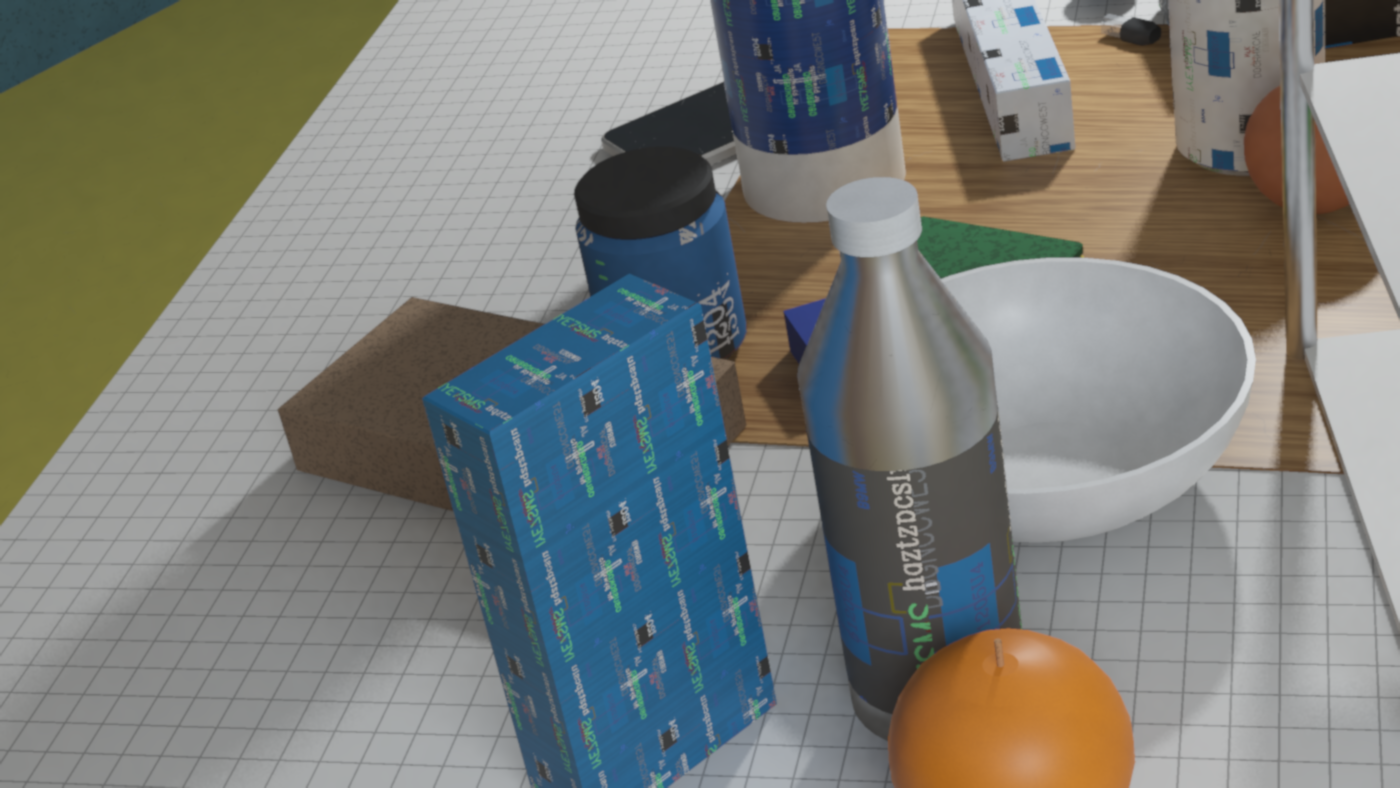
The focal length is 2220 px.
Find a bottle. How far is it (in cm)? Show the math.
Position in the image: (903, 453)
Edge pixels: (813, 469), (1001, 439)
Apparent size = √((1001 - 813)² + (469 - 439)²) = 190 px
Actual size ≈ 6.5 cm
Distance = focal length × actual size / apparent size = 2220 × 6.5 / 190 = 75.9 cm
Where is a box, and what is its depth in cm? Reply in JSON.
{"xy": [1017, 76], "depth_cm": 116.7}
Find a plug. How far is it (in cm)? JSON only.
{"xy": [1131, 29], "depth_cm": 126.2}
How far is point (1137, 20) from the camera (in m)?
1.267
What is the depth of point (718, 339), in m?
1.043
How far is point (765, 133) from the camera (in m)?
1.138
